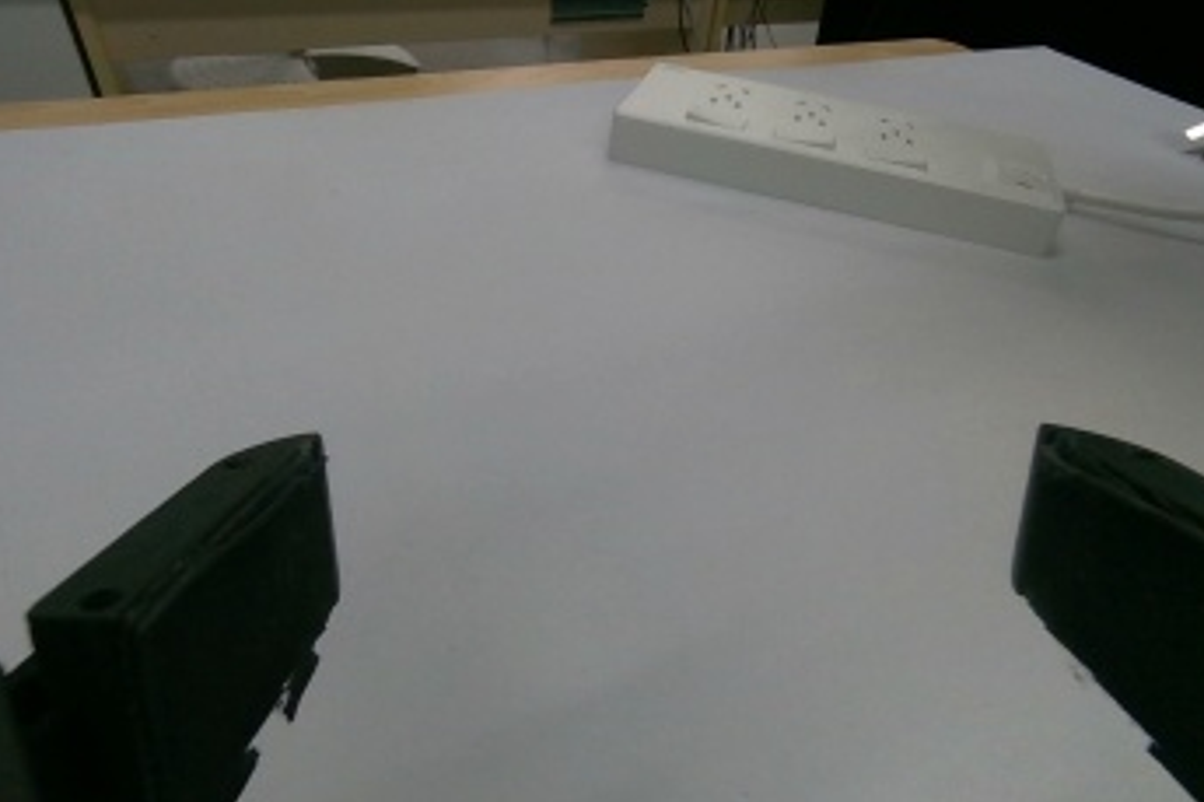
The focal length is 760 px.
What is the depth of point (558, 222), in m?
0.34
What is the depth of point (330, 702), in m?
0.17
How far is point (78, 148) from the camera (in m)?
0.35
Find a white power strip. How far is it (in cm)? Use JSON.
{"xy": [946, 180], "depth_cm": 34.8}
